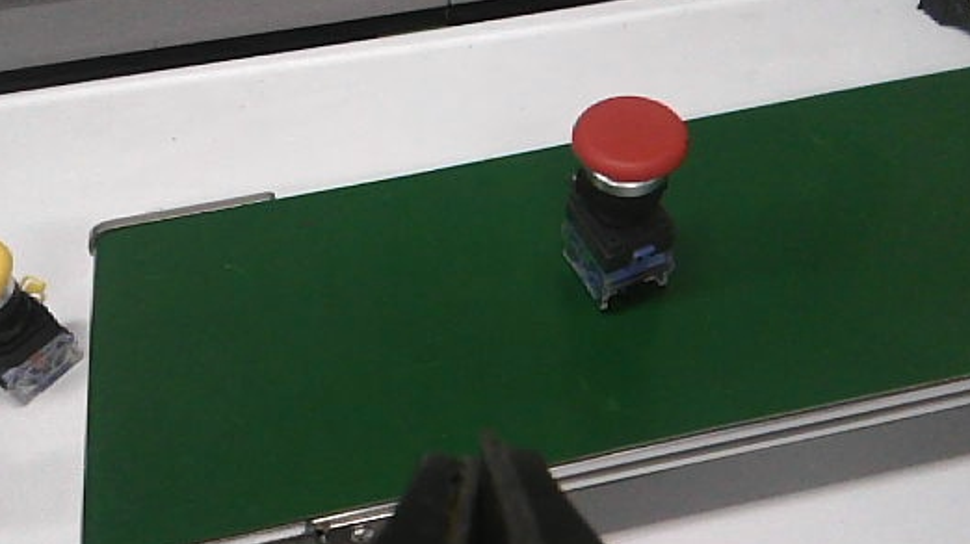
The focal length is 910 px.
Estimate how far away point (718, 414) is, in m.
0.321
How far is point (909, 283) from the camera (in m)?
0.349
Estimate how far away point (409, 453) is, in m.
0.318
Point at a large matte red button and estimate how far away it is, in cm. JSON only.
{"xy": [630, 140], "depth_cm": 29.7}
